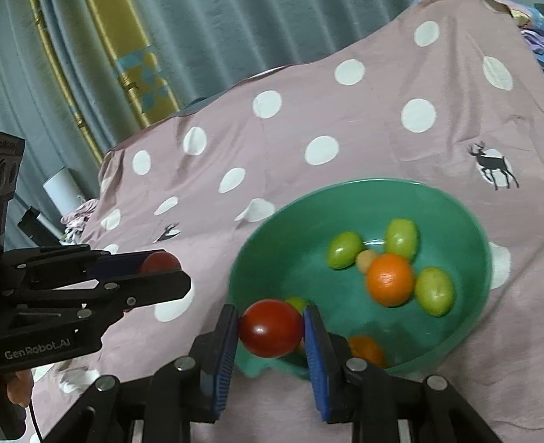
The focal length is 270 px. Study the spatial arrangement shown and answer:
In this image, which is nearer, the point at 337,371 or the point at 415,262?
the point at 337,371

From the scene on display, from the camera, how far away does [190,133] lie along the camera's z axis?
0.632m

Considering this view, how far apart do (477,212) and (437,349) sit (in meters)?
0.252

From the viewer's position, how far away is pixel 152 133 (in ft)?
2.201

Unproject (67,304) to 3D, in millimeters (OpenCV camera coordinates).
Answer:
(-94, 35, 92)

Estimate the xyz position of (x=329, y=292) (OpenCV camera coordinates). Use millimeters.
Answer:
(59, 71, 260)

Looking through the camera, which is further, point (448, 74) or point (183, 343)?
point (448, 74)

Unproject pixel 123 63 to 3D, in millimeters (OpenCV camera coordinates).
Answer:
(-607, -670, 848)

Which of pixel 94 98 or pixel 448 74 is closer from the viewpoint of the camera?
pixel 448 74

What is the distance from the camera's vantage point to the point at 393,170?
39.6cm

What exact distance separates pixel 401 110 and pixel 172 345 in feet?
1.725

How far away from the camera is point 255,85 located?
0.587 m

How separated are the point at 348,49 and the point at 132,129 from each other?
979 mm

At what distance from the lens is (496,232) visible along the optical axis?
23.3 cm

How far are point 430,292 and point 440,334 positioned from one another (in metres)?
0.036

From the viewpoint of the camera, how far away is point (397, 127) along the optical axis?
0.430 m

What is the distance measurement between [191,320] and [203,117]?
50.6cm

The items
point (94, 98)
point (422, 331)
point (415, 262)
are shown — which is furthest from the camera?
point (94, 98)

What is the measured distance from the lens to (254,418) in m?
0.170

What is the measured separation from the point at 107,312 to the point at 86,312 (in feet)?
0.047

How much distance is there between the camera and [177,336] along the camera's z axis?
283 millimetres

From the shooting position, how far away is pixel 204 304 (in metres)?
0.309

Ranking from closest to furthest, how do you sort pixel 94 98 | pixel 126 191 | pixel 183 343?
pixel 183 343, pixel 126 191, pixel 94 98
